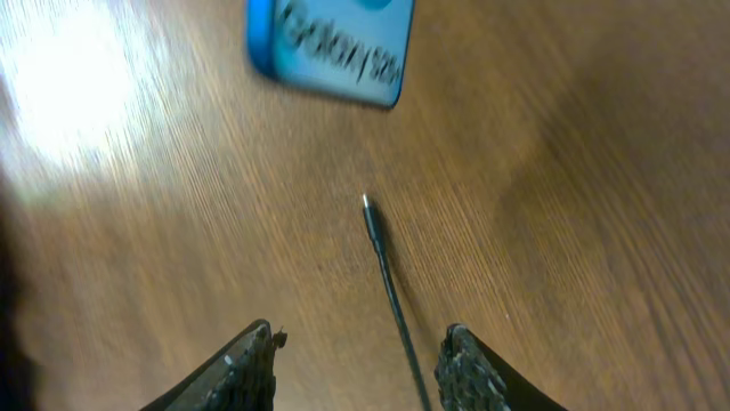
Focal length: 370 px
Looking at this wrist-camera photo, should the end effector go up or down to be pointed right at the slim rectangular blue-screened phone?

It has to go up to point at the slim rectangular blue-screened phone.

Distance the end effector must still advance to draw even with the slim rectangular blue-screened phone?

About 3.1 centimetres along the axis.

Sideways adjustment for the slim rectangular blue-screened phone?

It's 0.9 centimetres left.

